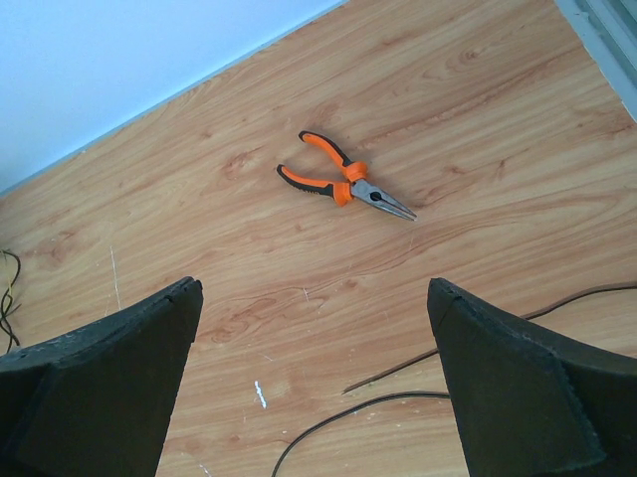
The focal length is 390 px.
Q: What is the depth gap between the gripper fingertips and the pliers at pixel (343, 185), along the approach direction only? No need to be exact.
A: 20 centimeters
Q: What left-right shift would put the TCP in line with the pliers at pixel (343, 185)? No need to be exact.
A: 3 centimeters right
